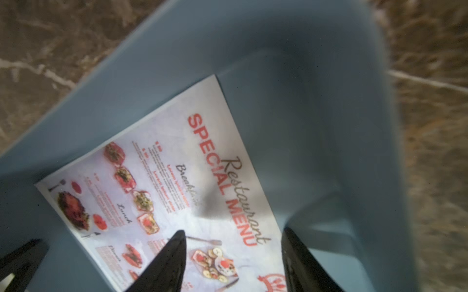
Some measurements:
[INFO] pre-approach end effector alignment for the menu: Left by 4.3 cm, up by 2.3 cm.
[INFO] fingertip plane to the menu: 2.3 cm.
